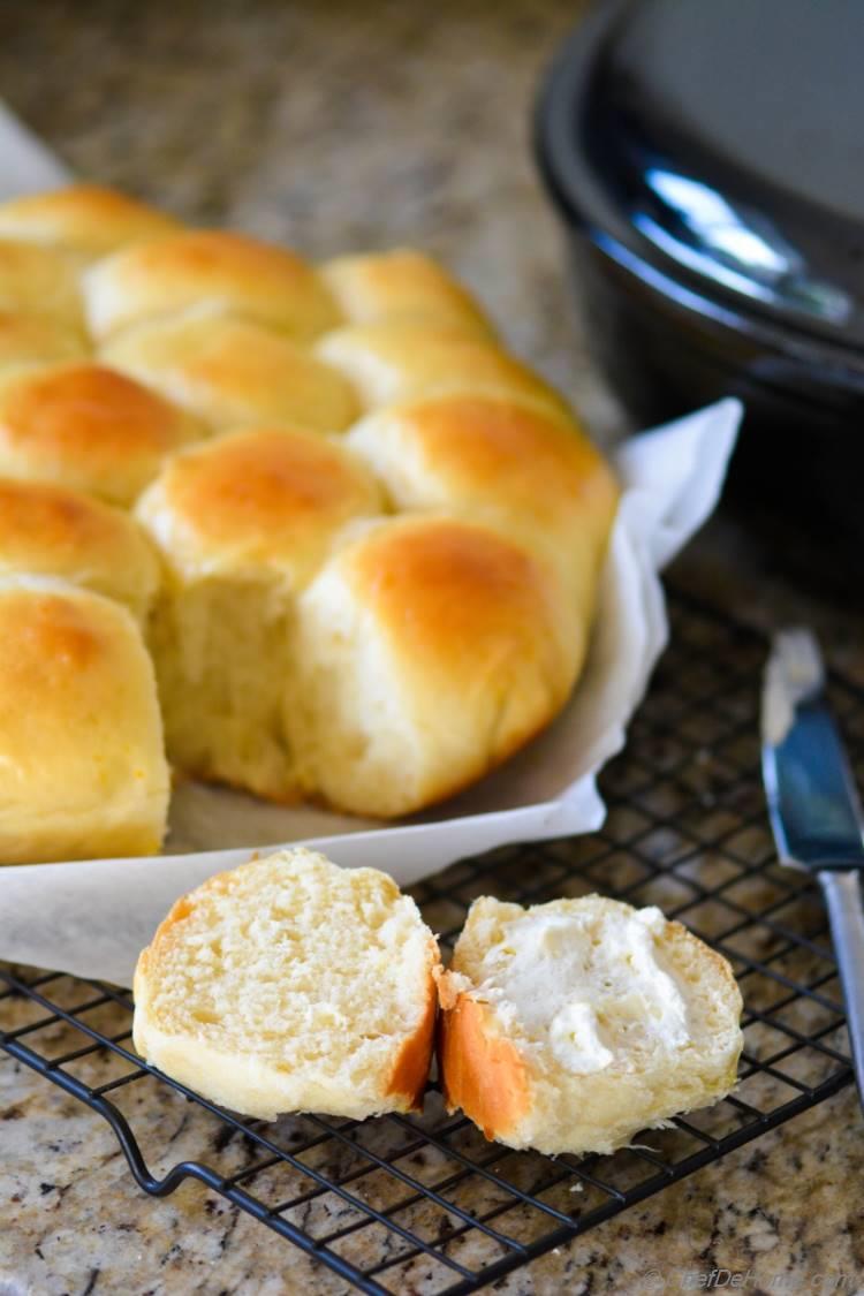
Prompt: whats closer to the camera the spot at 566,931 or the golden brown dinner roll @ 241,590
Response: The spot at 566,931.

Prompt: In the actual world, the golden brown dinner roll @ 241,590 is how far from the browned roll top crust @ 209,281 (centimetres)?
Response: 10.9 cm.

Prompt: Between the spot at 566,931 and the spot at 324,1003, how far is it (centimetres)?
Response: 4.9 cm.

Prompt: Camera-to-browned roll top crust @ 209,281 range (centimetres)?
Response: 59.8 cm.

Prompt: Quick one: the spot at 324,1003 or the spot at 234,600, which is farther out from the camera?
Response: The spot at 234,600.

